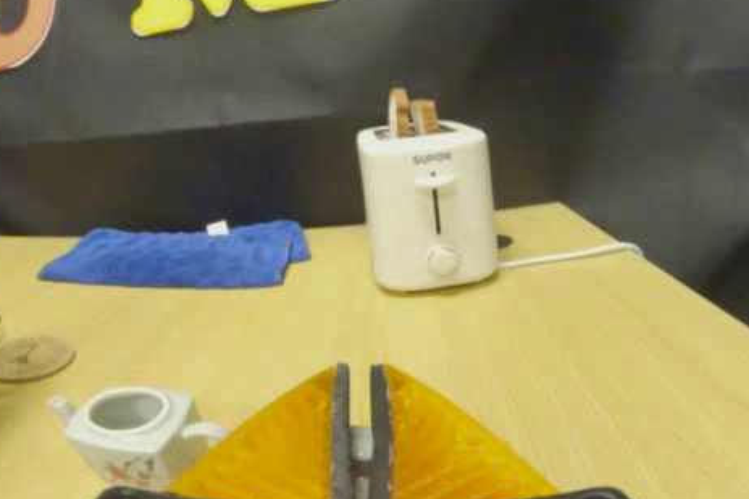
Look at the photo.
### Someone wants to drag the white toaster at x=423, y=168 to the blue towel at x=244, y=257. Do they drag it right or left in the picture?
left

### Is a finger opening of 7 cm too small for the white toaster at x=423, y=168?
yes

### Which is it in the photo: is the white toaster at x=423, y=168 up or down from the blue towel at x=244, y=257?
up

